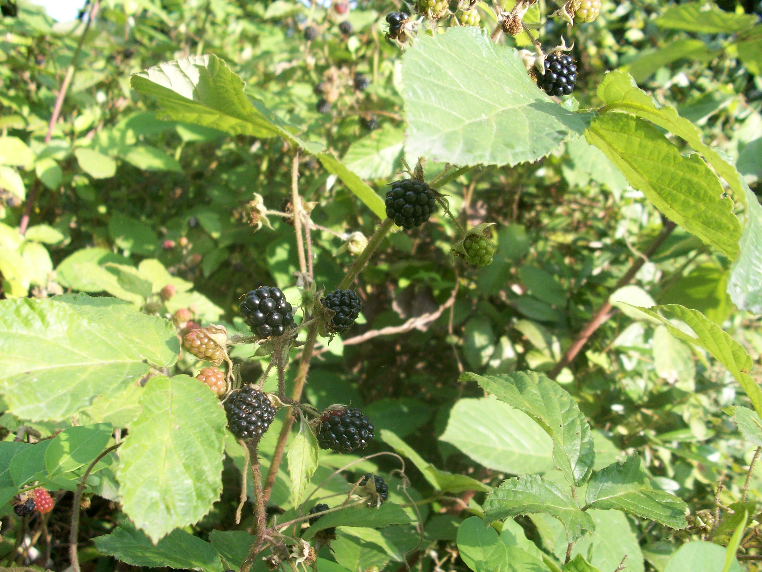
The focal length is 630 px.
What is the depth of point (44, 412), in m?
0.155
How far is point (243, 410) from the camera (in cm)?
19.1
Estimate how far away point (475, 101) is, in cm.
17.1
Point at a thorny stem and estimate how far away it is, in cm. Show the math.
Position in the image: (294, 398)
Endpoints: (264, 501), (315, 323)
Size in the image = √((315 − 264)² + (501 − 323)²) = 185 px
Real size ≈ 6.9 cm
Distance = focal length × real size / size in the image = 630 × 6.9 / 185 = 23.5 cm
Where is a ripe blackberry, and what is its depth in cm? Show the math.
Position in the image: (344, 430)
Endpoints: (318, 432), (374, 428)
Size in the image = √((374 − 318)² + (432 − 428)²) = 56 px
Real size ≈ 1.9 cm
Distance = focal length × real size / size in the image = 630 × 1.9 / 56 = 21.4 cm
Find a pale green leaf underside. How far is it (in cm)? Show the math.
Position in the image: (478, 102)
Endpoints: (402, 68), (564, 140)
Size in the image = √((564 − 402)² + (140 − 68)²) = 177 px
Real size ≈ 4.8 cm
Distance = focal length × real size / size in the image = 630 × 4.8 / 177 = 17.1 cm
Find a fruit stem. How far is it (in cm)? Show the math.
Position in the image: (366, 254)
Endpoints: (341, 289), (391, 219)
Size in the image = √((391 − 341)² + (289 − 219)²) = 86 px
Real size ≈ 3.1 cm
Distance = focal length × real size / size in the image = 630 × 3.1 / 86 = 22.7 cm
